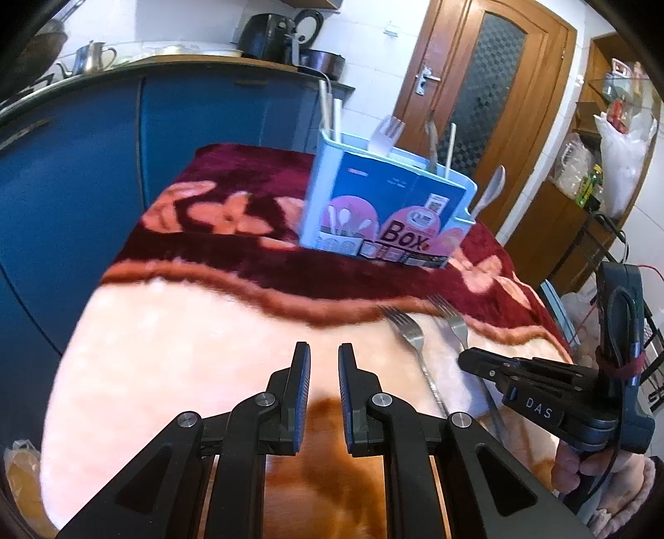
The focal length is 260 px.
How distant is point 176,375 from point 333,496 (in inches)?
4.73

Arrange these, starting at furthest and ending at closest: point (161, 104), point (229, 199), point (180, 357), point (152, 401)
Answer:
point (161, 104), point (229, 199), point (180, 357), point (152, 401)

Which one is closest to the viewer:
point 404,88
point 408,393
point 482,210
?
point 408,393

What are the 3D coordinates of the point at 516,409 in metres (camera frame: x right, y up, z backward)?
(0.114, -0.075, -0.108)

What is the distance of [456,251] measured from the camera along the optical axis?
0.358m

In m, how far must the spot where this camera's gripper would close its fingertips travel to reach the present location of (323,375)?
0.043

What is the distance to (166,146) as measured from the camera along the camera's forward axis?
44.9 cm

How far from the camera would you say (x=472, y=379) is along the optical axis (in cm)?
18.5

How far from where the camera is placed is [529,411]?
0.098 meters

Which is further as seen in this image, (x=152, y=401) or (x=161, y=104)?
(x=161, y=104)

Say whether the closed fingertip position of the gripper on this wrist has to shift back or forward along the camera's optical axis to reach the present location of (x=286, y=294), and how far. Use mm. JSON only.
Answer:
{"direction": "forward", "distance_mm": 73}

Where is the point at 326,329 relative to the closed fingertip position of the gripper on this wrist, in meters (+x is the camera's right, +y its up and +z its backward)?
(0.000, 0.000, -0.060)

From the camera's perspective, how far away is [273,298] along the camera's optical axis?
19.9 centimetres

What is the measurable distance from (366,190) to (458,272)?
176 mm

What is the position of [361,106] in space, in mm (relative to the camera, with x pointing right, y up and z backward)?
(205, 1031, -1224)

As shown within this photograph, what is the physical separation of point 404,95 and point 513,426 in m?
1.499

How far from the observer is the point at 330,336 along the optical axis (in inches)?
7.39

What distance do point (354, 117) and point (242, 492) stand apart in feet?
5.326

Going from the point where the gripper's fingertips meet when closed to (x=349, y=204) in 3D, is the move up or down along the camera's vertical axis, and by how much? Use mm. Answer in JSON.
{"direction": "up", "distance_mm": 105}

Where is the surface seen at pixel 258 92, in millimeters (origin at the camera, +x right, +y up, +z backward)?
(-212, 598, -617)

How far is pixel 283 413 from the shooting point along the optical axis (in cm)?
7.4

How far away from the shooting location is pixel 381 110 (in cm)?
120.0

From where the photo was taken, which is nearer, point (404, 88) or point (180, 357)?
point (180, 357)

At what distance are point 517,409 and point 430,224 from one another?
0.186m

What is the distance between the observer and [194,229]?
0.854ft

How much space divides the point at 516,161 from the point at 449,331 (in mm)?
1451
